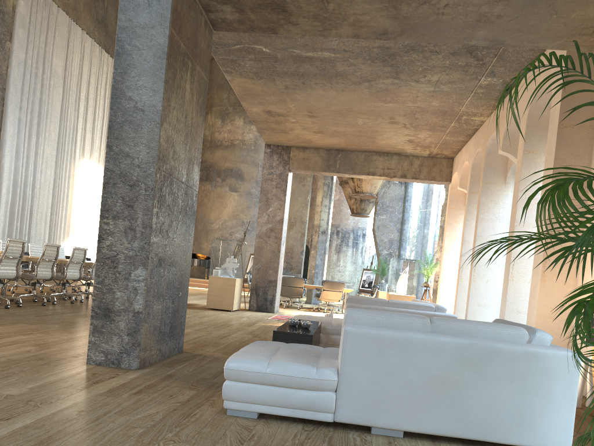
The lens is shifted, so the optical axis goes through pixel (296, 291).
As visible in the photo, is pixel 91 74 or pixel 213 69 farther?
pixel 213 69

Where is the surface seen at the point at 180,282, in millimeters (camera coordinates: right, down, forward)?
(-1128, -92, 4942)

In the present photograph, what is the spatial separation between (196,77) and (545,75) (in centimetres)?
407

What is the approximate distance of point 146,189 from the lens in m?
4.09

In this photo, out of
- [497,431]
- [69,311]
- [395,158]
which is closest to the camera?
[497,431]

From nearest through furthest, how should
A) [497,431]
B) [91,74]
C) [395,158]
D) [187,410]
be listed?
[497,431], [187,410], [395,158], [91,74]

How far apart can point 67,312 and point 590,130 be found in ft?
23.7

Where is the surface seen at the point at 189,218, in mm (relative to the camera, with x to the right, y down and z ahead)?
(-1054, -727, 5019)

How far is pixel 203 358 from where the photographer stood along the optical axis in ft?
16.4

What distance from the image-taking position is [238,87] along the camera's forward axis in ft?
27.2

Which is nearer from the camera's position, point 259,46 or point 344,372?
point 344,372

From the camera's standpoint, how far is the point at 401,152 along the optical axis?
1124 centimetres

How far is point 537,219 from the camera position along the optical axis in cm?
221

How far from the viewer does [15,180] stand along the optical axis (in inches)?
593

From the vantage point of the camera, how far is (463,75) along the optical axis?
6979 mm

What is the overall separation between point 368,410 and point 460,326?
0.74m

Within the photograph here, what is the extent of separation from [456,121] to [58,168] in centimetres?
1358

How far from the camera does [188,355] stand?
5.03 meters

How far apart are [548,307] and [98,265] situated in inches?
178

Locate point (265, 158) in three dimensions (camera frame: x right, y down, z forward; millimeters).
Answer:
(-714, -3075, 11731)

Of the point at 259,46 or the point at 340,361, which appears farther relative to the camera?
the point at 259,46

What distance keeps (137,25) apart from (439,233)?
12976mm

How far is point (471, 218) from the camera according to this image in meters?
9.48
